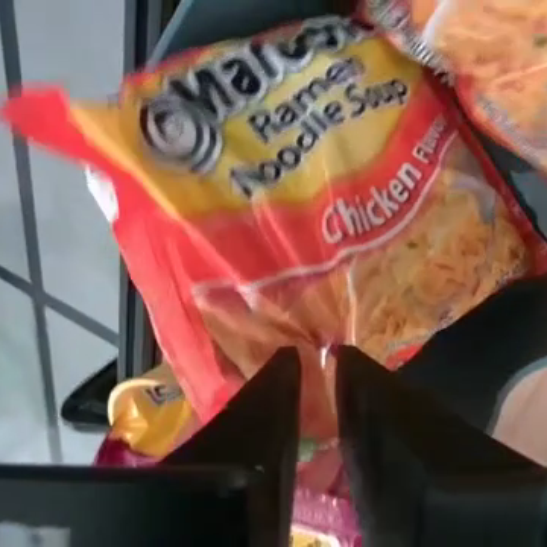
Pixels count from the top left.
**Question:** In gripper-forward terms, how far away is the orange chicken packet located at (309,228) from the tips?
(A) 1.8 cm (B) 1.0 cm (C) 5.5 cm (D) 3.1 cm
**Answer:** (D) 3.1 cm

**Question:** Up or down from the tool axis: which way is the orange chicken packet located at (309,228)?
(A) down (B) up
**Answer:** (B) up

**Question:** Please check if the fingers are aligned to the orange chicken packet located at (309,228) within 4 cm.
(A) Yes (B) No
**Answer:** (A) Yes

